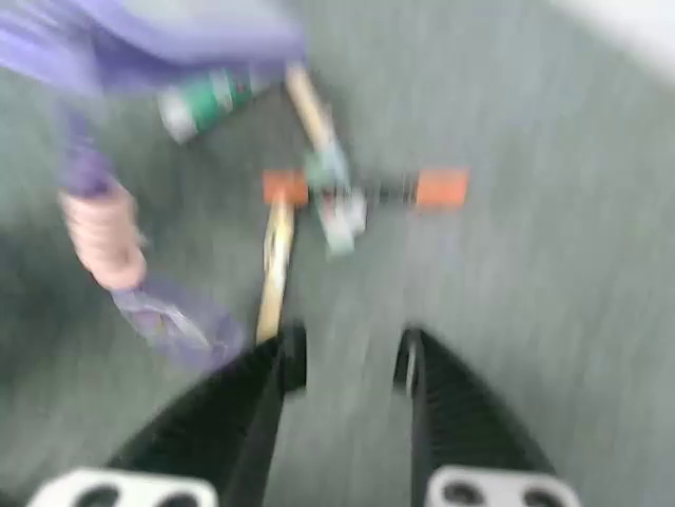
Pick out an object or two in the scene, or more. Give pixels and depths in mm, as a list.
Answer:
- yellow stick [276, 265]: 280 mm

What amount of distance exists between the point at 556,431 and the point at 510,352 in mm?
52

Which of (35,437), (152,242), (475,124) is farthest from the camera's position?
(475,124)

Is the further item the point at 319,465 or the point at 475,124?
the point at 475,124

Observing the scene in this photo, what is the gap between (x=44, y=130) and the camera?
0.288 meters

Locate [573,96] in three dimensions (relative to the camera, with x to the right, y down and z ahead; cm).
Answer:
(18.5, -12.9, 39.2)

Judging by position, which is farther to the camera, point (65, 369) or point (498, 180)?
point (498, 180)

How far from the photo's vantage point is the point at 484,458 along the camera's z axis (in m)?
0.082

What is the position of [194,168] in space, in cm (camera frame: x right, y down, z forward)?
(-9.7, -5.4, 29.9)

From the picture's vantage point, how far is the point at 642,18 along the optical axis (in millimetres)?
421

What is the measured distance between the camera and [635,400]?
307mm

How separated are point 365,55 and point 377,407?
254 millimetres

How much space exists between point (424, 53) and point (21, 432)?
0.359m

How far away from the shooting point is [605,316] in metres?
0.324

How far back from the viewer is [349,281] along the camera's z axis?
294 mm

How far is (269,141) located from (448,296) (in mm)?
156

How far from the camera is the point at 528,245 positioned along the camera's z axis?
1.083ft

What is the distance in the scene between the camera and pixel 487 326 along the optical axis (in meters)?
0.303
